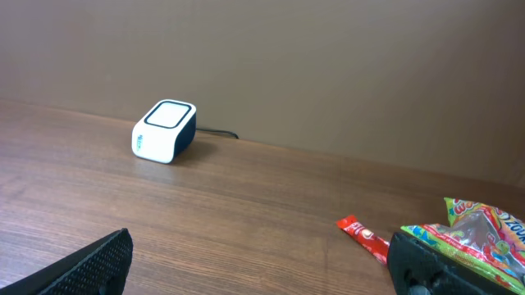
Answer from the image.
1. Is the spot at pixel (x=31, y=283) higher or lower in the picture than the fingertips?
lower
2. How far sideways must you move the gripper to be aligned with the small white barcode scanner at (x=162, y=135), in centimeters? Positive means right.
-17.7
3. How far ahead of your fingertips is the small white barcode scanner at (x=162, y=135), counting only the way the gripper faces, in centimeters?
37.0
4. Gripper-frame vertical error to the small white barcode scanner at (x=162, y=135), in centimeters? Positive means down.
10.9
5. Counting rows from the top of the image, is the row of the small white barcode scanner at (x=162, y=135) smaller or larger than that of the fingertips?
smaller
